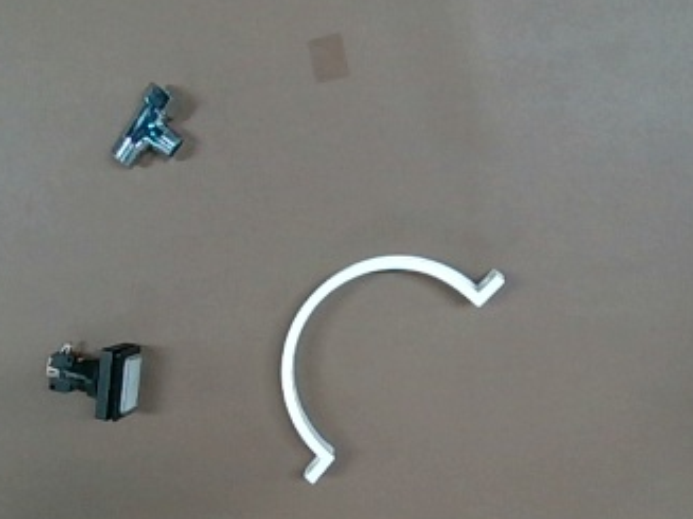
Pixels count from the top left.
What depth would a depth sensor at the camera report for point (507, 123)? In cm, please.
Estimated at 57.3 cm.
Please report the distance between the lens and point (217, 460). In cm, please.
It's 59.1 cm away.
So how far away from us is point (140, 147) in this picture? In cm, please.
It's about 56.4 cm away.
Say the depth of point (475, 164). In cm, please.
57.5 cm, roughly.
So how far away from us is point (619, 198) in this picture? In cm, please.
About 57.5 cm.
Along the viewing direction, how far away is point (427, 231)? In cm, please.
Point (427, 231) sits about 57.8 cm away.
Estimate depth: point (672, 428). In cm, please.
About 58.6 cm from the camera.
